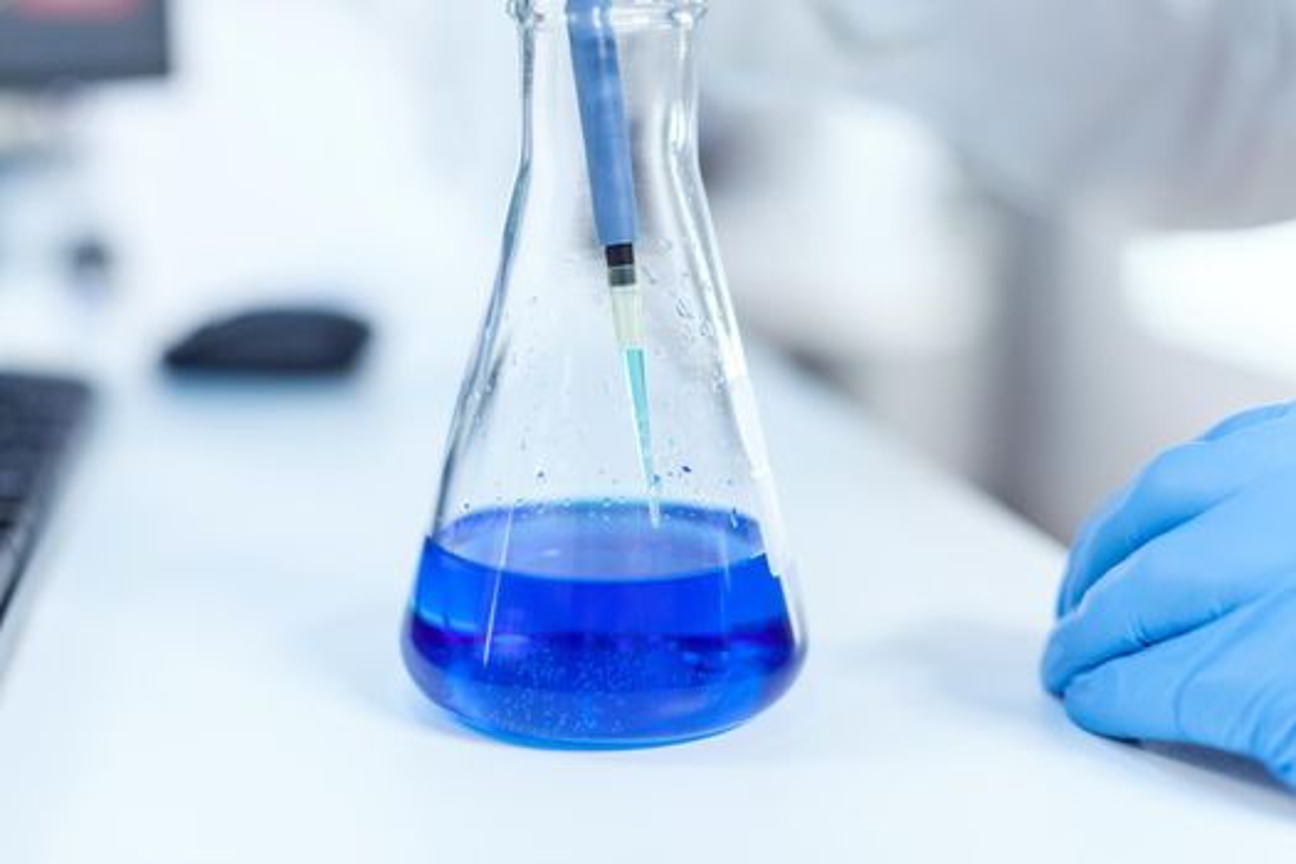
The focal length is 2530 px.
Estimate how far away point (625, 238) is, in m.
0.81
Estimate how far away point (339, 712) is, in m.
0.83
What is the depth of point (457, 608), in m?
0.81
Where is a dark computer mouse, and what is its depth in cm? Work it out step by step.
Pixel: (275, 344)
Edge pixels: (166, 354), (369, 336)
Size in pixels = √((369 - 166)² + (354 - 336)²) = 204 px
Real size ≈ 10.0 cm
Distance = focal length × real size / size in pixels = 2530 × 10.0 / 204 = 124.0 cm
